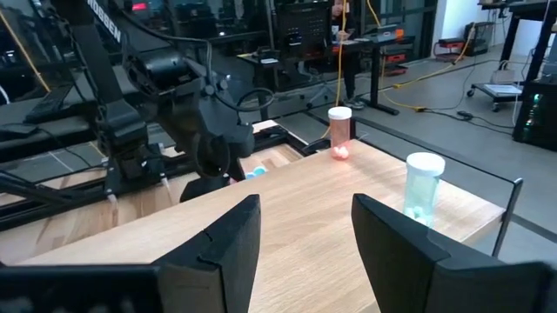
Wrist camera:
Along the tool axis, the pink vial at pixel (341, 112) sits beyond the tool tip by 23 centimetres.
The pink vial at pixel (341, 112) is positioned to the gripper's right.
